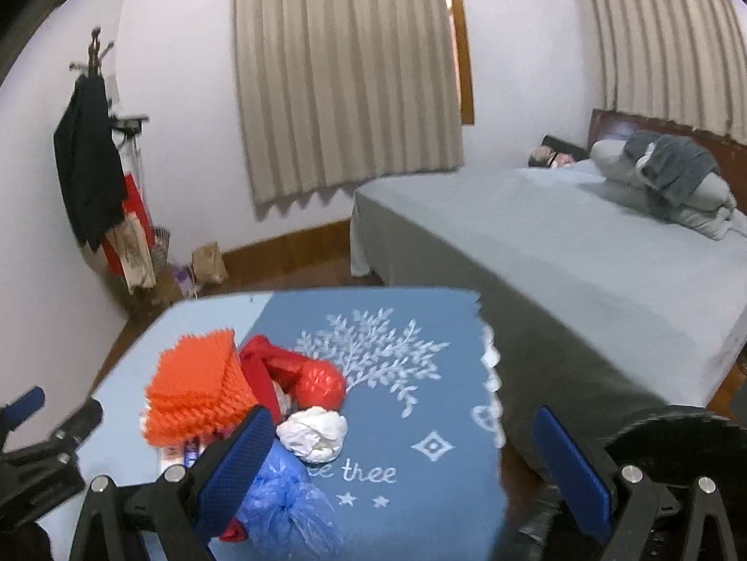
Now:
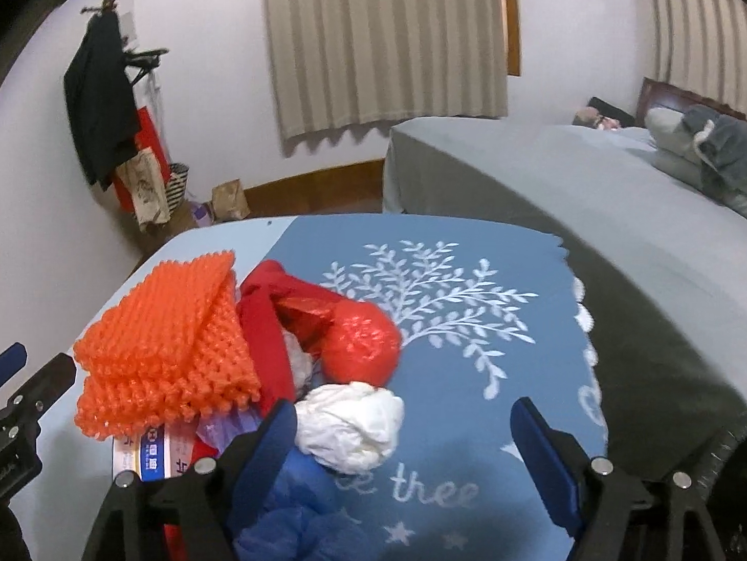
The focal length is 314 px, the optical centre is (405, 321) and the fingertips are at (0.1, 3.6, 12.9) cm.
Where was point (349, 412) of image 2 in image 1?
[311, 421]
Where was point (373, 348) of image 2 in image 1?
[326, 388]
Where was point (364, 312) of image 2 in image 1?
[321, 366]
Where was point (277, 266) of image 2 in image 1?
[263, 339]
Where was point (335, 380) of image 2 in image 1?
[304, 408]
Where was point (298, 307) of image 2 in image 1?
[279, 366]
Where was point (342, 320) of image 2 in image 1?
[307, 373]
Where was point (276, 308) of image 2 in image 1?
[265, 366]
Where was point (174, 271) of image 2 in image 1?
[195, 342]
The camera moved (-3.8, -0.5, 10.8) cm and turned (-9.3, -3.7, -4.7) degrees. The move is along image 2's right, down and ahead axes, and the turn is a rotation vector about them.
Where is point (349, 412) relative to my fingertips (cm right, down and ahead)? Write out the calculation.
Match in image 1: (311, 421)
Lens distortion: too large to triangulate
Depth by eye ≈ 12.8 cm
Right of the camera = (x − centre x) × depth / focal length = (349 − 405) × 12.8 / 314 = -2.3 cm
Down from the camera = (y − centre y) × depth / focal length = (412 − 321) × 12.8 / 314 = 3.7 cm
From the fingertips = (right, down, depth) − fingertips = (-2.3, 3.7, 12.8) − (0.1, 3.6, 12.9) = (-2.4, 0.1, -0.1) cm
Between the fingers? maybe
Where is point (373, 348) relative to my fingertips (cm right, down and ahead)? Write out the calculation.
Match in image 1: (326, 388)
Lens distortion: too large to triangulate
Depth by eye ≈ 17.2 cm
Right of the camera = (x − centre x) × depth / focal length = (373 − 405) × 17.2 / 314 = -1.8 cm
Down from the camera = (y − centre y) × depth / focal length = (348 − 321) × 17.2 / 314 = 1.5 cm
From the fingertips = (right, down, depth) − fingertips = (-1.8, 1.5, 17.2) − (0.1, 3.6, 12.9) = (-1.9, -2.1, 4.3) cm
Between the fingers? no
